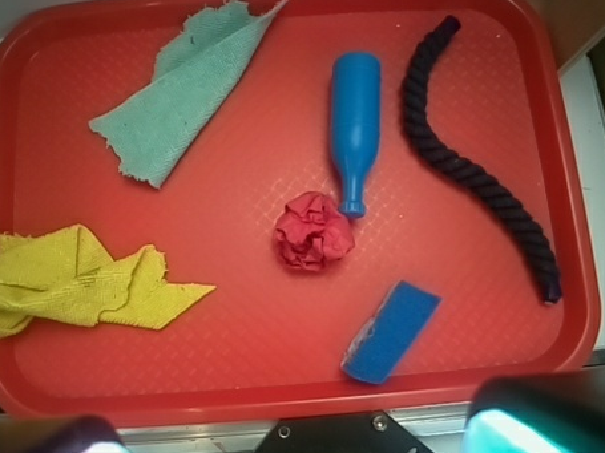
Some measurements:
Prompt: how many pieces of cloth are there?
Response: there are two pieces of cloth.

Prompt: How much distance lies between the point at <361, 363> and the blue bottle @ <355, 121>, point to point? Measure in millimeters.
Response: 148 mm

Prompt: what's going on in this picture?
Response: a red tray seen from above holds a blue bottle, a dark twisted rope, a crumpled red ball, a blue block that looks like a sponge, and green and yellow pieces of cloth.

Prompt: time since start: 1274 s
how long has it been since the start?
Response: 1274 seconds

